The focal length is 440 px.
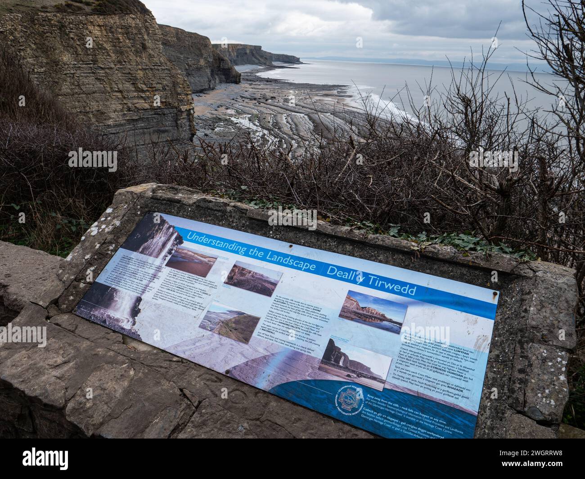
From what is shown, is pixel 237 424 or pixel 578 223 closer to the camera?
pixel 237 424

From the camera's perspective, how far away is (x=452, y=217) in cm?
425

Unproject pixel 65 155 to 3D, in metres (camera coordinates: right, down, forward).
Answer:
(-3.24, -1.20, 6.25)

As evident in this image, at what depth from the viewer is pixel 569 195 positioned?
174 inches

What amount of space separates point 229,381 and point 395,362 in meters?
0.98

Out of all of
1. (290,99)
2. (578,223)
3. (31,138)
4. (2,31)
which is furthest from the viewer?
(290,99)

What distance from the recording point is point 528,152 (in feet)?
18.1

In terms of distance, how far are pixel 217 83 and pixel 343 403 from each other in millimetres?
55223

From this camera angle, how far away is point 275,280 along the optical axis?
114 inches

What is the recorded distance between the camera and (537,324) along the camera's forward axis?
232 centimetres

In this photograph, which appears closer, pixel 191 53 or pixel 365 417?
pixel 365 417

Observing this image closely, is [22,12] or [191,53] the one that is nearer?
[22,12]

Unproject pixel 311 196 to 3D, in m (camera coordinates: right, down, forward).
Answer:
(0.20, -0.45, 4.56)

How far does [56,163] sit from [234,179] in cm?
273

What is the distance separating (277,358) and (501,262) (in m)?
1.43

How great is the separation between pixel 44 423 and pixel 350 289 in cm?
218

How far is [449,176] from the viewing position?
4.68m

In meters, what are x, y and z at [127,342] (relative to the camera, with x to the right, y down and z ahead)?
(-1.12, 0.69, 2.96)

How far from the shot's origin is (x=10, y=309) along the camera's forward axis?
3.92 metres

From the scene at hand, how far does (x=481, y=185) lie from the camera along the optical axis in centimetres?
360

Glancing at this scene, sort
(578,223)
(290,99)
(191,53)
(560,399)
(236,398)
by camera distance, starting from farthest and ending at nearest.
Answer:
(191,53) > (290,99) > (578,223) > (236,398) > (560,399)

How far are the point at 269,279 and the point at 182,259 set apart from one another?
739 mm

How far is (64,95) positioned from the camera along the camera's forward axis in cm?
1361
